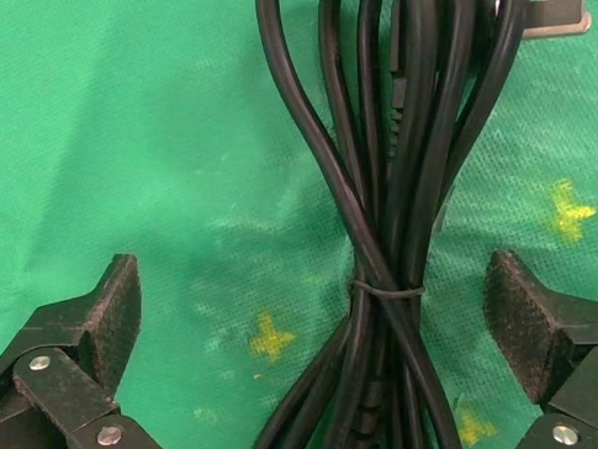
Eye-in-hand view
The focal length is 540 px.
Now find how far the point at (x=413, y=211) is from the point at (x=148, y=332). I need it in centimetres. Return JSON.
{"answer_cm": 9.2}
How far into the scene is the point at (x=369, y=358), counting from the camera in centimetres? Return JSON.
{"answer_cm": 13.6}
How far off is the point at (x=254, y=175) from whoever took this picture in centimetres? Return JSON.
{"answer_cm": 15.2}
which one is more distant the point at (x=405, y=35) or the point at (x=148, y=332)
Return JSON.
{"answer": "point at (x=148, y=332)"}
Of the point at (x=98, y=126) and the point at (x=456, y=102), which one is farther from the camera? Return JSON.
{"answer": "point at (x=98, y=126)"}
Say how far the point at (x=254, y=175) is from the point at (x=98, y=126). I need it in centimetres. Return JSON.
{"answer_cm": 5.2}
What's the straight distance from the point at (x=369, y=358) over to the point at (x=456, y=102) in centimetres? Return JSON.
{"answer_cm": 6.5}
